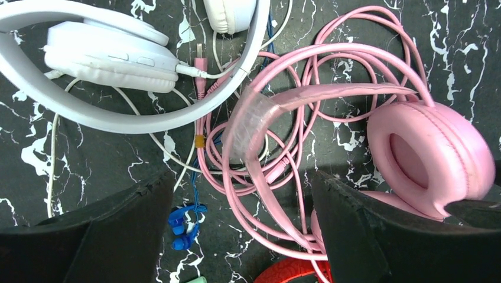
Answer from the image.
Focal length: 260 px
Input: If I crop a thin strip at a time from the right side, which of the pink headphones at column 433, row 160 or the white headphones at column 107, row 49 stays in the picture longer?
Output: the white headphones
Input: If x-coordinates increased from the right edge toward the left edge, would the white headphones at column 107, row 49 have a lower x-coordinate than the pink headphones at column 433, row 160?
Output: no
